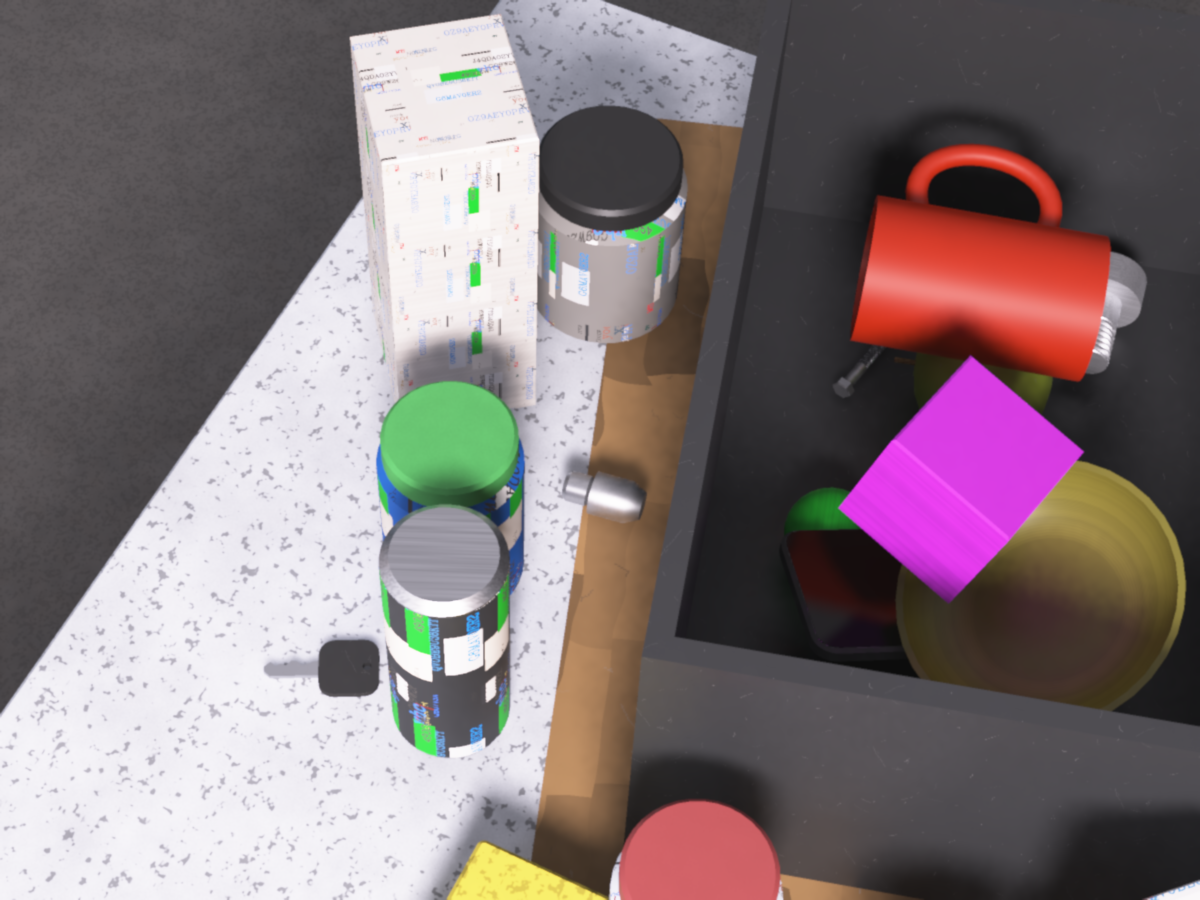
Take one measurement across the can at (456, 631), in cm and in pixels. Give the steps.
Physical size ~ 5.1 cm
Opposite edges: (385, 631), (509, 631)
Size in the image = 509 - 385 = 124 px
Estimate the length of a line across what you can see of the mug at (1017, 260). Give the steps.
Physical size ~ 10.7 cm
Opposite edges: (867, 233), (1108, 277)
Size in the image = sqrt((1108 - 867)**2 + (277 - 233)**2) = 245 px
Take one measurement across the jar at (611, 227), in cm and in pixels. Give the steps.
Physical size ~ 11.8 cm
Opposite edges: (610, 342), (614, 106)
Size in the image = sqrt((614 - 610)**2 + (342 - 106)**2) = 236 px
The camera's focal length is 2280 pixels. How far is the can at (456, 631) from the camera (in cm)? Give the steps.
Depth = focal length * physical size / size in the image = 2280 * 5.1 / 124 = 93.8 cm
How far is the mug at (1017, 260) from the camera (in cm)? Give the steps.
Depth = focal length * physical size / size in the image = 2280 * 10.7 / 245 = 99.6 cm
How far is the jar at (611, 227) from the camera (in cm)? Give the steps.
Depth = focal length * physical size / size in the image = 2280 * 11.8 / 236 = 114.0 cm
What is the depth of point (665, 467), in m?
1.106
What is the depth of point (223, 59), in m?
2.161
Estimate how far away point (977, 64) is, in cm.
108.5
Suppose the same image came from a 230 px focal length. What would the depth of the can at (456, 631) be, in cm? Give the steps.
Depth = focal length * physical size / size in the image = 230 * 5.1 / 124 = 9.5 cm
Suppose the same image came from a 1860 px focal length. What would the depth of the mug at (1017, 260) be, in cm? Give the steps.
Depth = focal length * physical size / size in the image = 1860 * 10.7 / 245 = 81.2 cm
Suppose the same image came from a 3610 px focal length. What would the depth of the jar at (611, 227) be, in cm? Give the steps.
Depth = focal length * physical size / size in the image = 3610 * 11.8 / 236 = 180.5 cm
